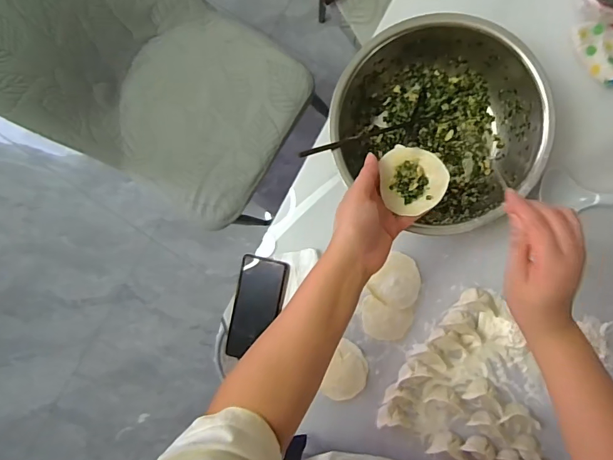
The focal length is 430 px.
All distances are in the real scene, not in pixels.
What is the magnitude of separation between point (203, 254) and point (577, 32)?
1.350 metres

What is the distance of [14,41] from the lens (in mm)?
816

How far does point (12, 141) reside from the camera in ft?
5.995

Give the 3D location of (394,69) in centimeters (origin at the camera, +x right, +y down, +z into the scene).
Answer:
(12.5, -22.7, 59.4)

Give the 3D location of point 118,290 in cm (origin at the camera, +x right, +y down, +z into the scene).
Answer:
(-69.1, 22.4, 162.8)

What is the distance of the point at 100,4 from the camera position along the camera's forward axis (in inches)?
33.81

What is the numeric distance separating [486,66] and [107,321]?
1.588 m

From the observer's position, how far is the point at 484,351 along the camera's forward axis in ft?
2.006

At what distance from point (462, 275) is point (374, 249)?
0.833ft

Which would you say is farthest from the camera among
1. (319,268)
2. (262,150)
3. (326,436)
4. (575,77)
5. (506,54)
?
(262,150)

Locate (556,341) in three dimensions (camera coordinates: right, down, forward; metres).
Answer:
(0.235, 0.104, 0.384)

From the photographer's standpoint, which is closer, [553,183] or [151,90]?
[553,183]

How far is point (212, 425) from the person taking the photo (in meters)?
0.400

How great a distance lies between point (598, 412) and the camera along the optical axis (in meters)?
0.360

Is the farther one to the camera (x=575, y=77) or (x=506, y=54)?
(x=575, y=77)

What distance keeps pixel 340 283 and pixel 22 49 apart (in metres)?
0.785

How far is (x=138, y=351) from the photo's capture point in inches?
68.08

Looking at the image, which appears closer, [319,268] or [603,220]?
[319,268]

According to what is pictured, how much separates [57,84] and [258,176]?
442mm

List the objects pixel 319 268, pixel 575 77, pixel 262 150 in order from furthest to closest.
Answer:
pixel 262 150, pixel 575 77, pixel 319 268

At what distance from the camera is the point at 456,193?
23.39 inches

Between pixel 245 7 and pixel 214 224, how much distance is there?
2.727 feet

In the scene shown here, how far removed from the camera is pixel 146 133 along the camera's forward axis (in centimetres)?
103.5
